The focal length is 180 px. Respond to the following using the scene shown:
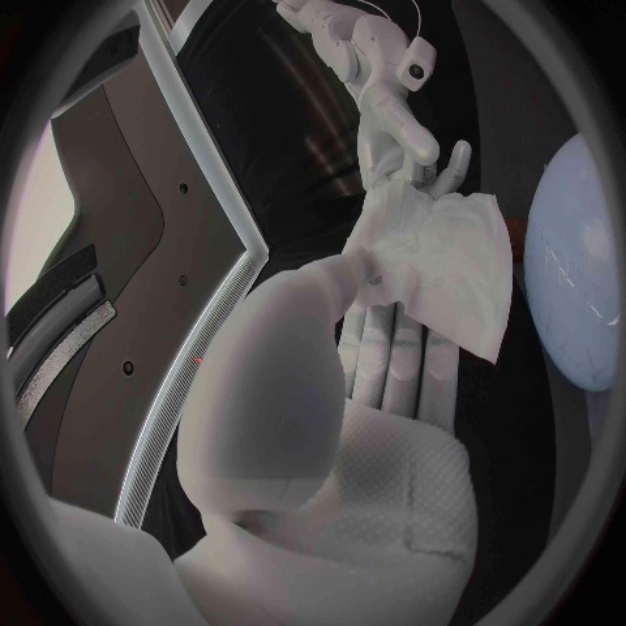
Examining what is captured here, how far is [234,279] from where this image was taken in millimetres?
1294

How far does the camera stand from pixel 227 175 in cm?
119.6

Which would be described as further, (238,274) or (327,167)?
(238,274)

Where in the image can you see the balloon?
[581,261]

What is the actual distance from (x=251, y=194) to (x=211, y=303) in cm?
77.5

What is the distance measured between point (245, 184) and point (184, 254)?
67.0cm

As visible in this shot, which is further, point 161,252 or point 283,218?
point 283,218

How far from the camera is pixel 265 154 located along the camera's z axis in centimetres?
99.4

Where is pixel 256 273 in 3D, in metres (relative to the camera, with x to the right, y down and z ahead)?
(-0.510, -0.285, 1.463)

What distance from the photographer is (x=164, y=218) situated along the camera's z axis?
85.8 centimetres

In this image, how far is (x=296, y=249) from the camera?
1.38m

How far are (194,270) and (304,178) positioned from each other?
0.90 m

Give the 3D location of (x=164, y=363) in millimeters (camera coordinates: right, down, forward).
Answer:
(-981, 255, 892)

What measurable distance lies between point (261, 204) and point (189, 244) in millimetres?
621

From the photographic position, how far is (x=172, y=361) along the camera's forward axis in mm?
937

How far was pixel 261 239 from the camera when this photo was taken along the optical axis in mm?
1508

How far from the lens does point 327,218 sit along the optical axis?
3.827ft

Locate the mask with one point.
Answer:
(450, 268)
